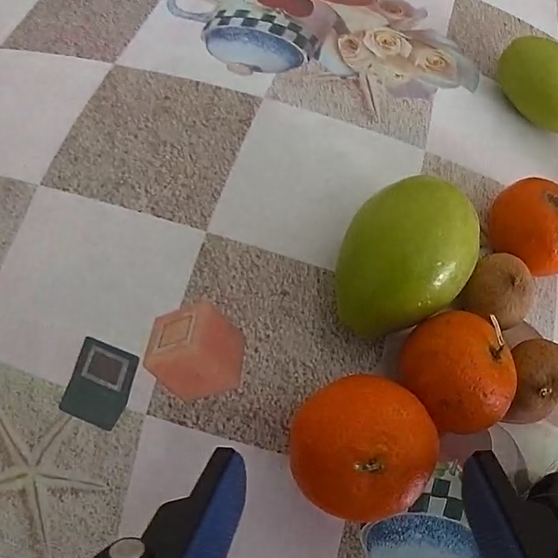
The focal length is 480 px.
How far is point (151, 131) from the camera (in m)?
0.152
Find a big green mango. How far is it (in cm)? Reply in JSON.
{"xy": [406, 252], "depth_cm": 13.0}
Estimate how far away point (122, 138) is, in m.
0.149
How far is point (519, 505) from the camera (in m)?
0.090
